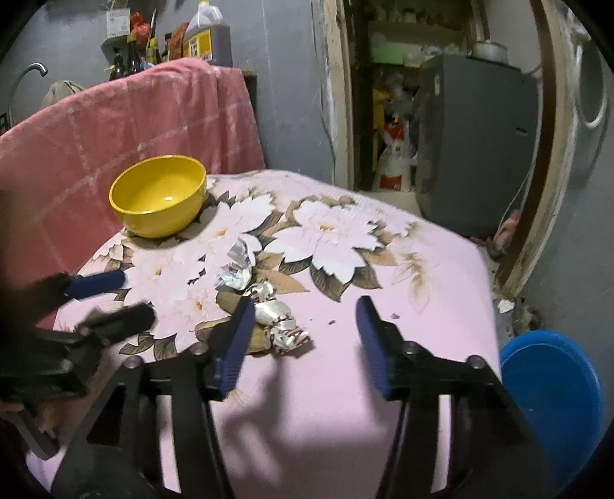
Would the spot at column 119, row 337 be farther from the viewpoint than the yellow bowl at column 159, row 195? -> no
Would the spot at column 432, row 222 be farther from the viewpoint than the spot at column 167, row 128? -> yes
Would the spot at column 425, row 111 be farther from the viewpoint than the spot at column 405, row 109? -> no
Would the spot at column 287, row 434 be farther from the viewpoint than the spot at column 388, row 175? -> no
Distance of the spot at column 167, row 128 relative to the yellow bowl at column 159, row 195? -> 13.2 centimeters
